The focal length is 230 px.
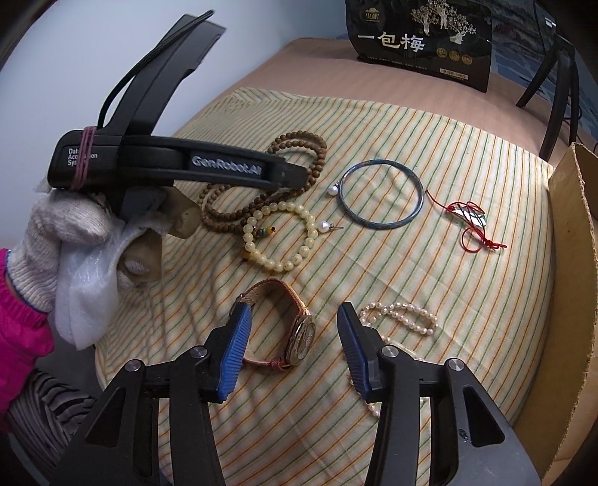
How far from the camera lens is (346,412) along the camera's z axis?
110mm

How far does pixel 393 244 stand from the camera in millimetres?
147

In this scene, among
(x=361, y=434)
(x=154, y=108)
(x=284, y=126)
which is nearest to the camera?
(x=154, y=108)

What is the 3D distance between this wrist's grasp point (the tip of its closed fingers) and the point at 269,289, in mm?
35

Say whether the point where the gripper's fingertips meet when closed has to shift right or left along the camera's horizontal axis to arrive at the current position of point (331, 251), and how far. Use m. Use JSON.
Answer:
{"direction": "right", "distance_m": 0.025}

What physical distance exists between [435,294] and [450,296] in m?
0.01

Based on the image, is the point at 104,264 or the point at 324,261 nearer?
the point at 104,264

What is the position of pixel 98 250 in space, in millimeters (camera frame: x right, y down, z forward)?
(-115, 1, 99)

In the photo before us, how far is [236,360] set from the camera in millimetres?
82

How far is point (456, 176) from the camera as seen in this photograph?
151 millimetres

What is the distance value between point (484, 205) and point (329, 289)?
14.1 cm

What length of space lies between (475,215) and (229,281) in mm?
198

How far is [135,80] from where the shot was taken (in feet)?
0.21

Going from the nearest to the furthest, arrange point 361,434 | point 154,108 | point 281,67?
1. point 154,108
2. point 361,434
3. point 281,67

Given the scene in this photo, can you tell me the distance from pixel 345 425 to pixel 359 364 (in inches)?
2.81

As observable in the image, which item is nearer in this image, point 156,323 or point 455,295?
point 455,295

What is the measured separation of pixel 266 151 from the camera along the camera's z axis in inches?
8.96

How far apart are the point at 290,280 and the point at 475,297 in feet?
0.42

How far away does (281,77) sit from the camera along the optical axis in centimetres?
32.1

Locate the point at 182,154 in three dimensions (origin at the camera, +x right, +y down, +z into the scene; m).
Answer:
(-0.050, -0.042, 0.088)

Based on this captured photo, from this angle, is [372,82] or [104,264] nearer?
[104,264]

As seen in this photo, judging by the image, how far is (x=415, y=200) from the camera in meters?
0.15

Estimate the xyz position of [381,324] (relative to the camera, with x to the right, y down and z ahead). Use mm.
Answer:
(53, 46, 128)

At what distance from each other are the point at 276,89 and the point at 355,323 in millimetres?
354

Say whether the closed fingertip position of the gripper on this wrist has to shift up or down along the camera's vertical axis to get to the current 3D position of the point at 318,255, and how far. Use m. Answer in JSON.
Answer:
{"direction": "up", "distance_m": 0.031}

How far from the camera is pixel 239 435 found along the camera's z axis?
0.12 m

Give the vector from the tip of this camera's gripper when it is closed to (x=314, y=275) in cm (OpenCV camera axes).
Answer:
(1.3, -1.8, 2.7)
